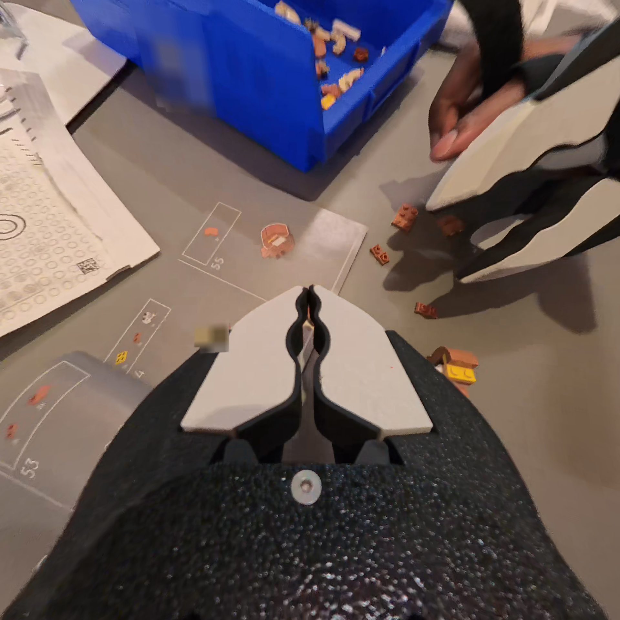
> the camera and the point at (585,210) less than 3.7 inches apart? (Y/N)
N
> What distance is there between the white paper bag @ (50,234) and the blue bin @ (251,84)? Use inches.
Around 7.2 inches
> Which is farther out, the point at (548,202) or the blue bin @ (251,84)?
The blue bin @ (251,84)
